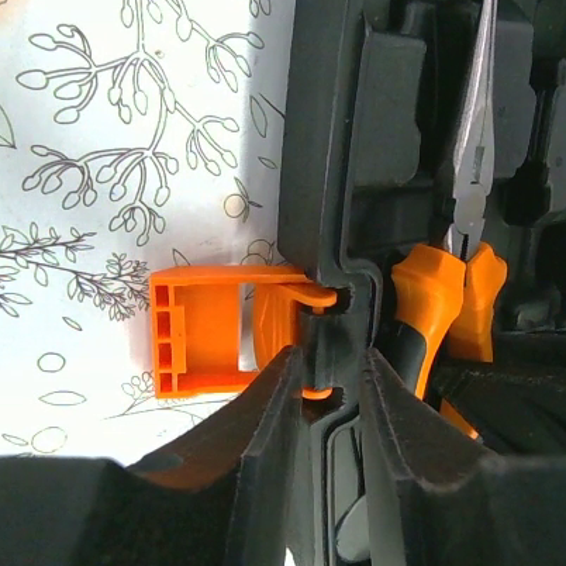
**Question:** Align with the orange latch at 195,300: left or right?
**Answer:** left

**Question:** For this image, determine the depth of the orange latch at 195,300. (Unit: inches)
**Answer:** 6.0 in

